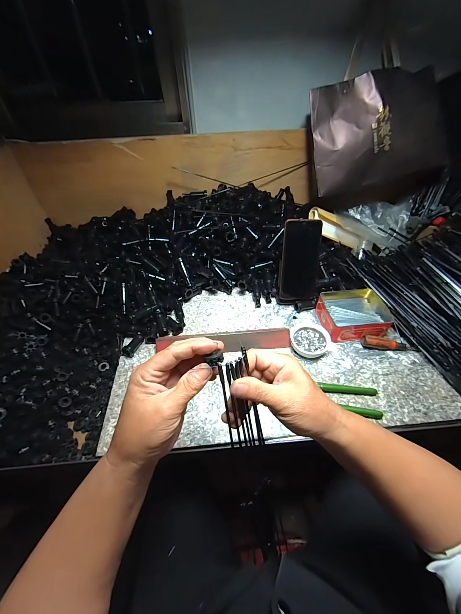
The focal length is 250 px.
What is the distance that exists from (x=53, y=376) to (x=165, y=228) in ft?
1.352

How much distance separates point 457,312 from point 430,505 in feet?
1.219

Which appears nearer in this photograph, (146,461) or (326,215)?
(146,461)

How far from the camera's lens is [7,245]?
1.841ft

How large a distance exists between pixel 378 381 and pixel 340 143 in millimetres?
514

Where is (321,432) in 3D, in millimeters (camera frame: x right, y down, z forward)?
(89, 123, 249)

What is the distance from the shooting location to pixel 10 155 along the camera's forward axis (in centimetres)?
59.9

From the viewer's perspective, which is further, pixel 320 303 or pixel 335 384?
pixel 320 303

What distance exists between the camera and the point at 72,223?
73.2cm

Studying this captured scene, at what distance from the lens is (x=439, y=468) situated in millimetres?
265

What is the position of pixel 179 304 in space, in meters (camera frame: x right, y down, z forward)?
(-0.115, -0.006, 0.572)

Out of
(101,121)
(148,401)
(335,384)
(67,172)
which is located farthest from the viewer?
(101,121)

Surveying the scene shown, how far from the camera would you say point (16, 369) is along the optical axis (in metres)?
0.435

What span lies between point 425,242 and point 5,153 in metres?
0.978

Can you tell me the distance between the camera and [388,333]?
0.532 meters

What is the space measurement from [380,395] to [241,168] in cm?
60.9

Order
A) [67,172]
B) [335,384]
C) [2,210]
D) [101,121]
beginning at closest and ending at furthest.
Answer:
[335,384] < [2,210] < [67,172] < [101,121]

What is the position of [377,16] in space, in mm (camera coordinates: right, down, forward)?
(336, -666, 579)

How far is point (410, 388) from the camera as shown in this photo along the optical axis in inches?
17.31

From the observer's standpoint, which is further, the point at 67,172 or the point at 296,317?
the point at 67,172

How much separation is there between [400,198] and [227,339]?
0.610 metres

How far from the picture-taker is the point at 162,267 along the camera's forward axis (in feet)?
1.957

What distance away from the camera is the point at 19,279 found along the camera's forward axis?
525 mm
